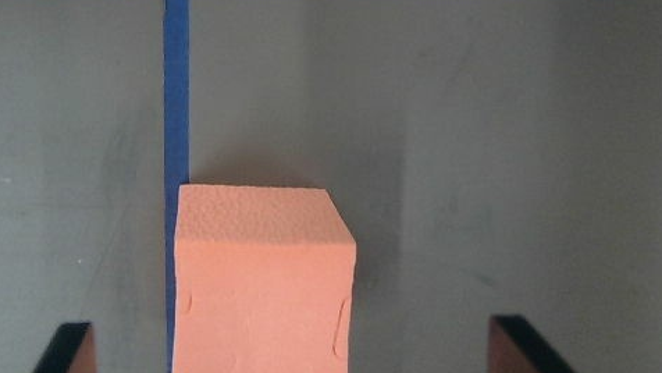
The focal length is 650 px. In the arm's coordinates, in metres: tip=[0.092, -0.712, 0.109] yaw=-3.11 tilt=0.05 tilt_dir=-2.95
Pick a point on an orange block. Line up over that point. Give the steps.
Orange block: pixel (266, 255)
Spot straight below the gripper: (271, 268)
Gap right in the image ~ -0.002 m
Gap up in the image ~ 0.004 m
Image right, in the arm's axes = (cos(yaw), sin(yaw)) = (cos(-3.11), sin(-3.11)) = (-1.000, -0.032)
Image up, in the arm's axes = (-sin(yaw), cos(yaw)) = (0.032, -1.000)
Move = gap right * image right + gap up * image up = -0.002 * (-1.000, -0.032) + 0.004 * (0.032, -1.000) = (0.002, -0.004) m
Target = tip + move = (0.092, -0.712) + (0.002, -0.004) = (0.094, -0.716) m
Length of the move = sqrt(0.002**2 + (-0.004)**2) = 0.004 m
Lined up already (within 0.02 m)? 0.004 < 0.02, so yes
